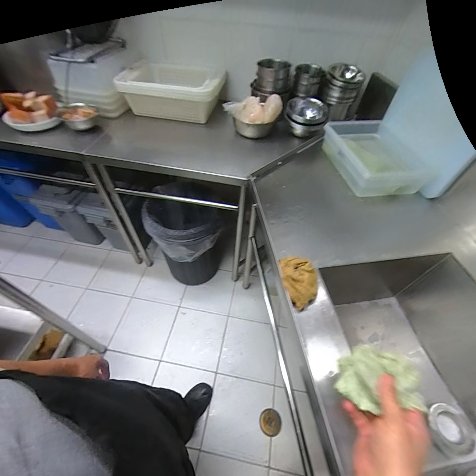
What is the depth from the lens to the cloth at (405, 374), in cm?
33.5
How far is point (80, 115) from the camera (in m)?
0.910
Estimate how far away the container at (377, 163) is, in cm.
88.8
